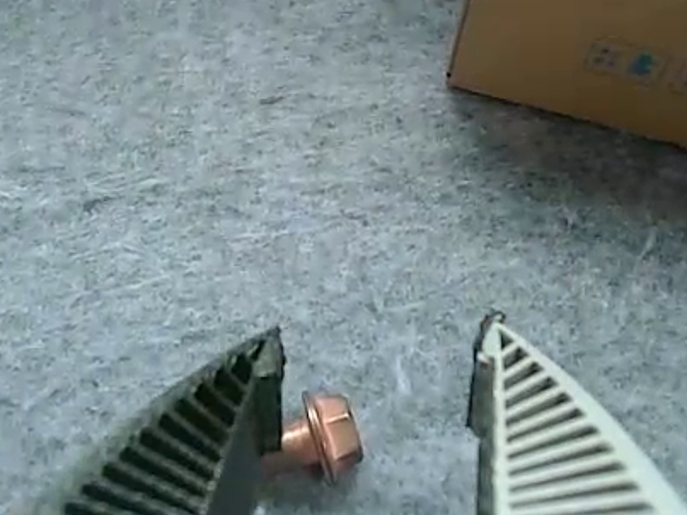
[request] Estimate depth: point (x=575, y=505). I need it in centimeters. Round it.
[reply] It's about 9 centimeters away.
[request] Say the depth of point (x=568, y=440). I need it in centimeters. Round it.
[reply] I'd say 10 centimeters.
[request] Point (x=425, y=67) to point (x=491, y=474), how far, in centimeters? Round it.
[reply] I'd say 16 centimeters.
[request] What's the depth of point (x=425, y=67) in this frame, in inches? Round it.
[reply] Roughly 9 inches from the viewpoint.
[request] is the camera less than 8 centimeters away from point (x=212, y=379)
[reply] no
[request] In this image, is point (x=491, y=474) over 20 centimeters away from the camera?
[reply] no
